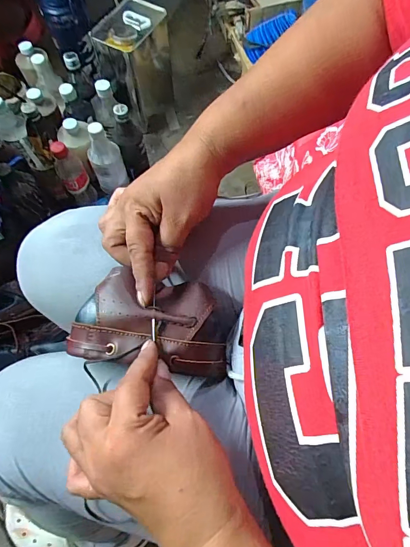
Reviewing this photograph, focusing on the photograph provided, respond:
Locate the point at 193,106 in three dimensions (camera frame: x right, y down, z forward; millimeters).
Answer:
(-29, -436, 926)

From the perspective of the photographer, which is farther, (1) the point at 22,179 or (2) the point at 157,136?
(2) the point at 157,136

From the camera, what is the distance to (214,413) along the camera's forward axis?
0.278 meters

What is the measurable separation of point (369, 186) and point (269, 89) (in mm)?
159

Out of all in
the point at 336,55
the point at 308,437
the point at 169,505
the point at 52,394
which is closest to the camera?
the point at 308,437

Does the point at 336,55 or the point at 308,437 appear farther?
the point at 336,55

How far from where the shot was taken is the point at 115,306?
0.938 feet

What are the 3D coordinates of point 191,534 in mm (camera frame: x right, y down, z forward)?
(-7, 140, 192)

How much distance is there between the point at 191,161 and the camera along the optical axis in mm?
273

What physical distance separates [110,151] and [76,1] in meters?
0.323

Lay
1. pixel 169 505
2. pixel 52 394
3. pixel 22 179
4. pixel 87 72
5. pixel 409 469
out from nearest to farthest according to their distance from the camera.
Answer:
pixel 409 469 < pixel 169 505 < pixel 52 394 < pixel 22 179 < pixel 87 72

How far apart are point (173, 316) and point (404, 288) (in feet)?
0.614

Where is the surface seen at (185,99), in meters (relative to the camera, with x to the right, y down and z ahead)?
(-0.049, -0.446, 0.908)

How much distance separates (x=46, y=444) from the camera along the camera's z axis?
28.1cm

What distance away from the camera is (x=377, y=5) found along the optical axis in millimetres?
241

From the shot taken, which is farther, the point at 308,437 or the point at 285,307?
the point at 285,307

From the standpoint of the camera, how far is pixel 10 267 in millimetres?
745

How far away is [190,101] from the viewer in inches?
36.01

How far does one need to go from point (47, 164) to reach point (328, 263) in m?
0.716

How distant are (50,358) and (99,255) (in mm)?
107

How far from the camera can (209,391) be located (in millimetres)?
295

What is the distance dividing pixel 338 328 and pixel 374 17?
22.8cm

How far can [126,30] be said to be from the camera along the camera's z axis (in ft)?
2.446
